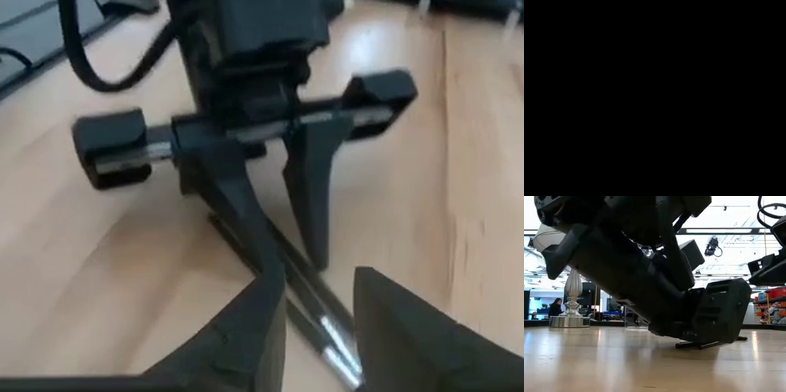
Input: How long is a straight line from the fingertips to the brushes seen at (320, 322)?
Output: 10.7 cm
